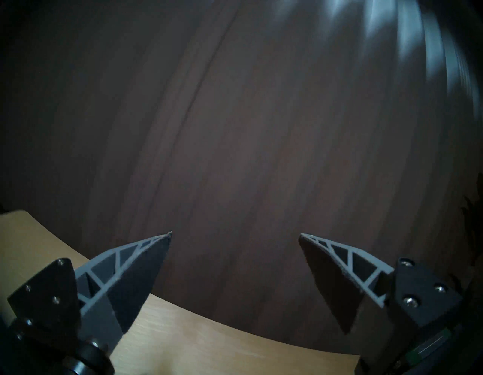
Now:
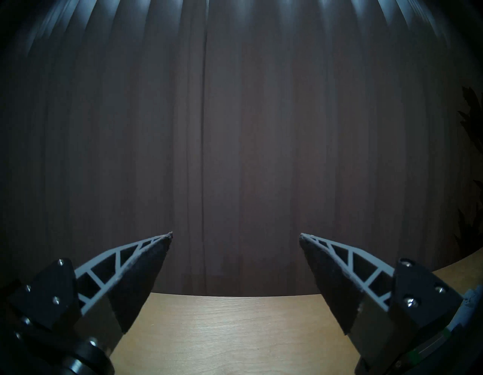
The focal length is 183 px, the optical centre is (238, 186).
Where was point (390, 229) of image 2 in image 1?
hidden
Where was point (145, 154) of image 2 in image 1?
[128, 108]
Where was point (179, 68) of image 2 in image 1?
[193, 40]
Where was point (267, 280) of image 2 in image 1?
[193, 276]
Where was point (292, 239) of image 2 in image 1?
[232, 248]
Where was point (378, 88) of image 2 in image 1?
[385, 136]
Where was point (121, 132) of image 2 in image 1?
[116, 80]
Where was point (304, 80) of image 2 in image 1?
[309, 97]
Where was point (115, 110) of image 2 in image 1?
[121, 58]
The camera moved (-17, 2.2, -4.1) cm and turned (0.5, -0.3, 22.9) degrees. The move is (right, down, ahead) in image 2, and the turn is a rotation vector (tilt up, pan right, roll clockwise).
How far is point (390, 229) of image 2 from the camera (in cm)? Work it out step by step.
In image 1: hidden, so can't triangulate
Depth ≈ 87.9 cm
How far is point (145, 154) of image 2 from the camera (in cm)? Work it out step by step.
In image 1: (128, 108)
Lens distortion: too large to triangulate
Depth ≈ 83.8 cm
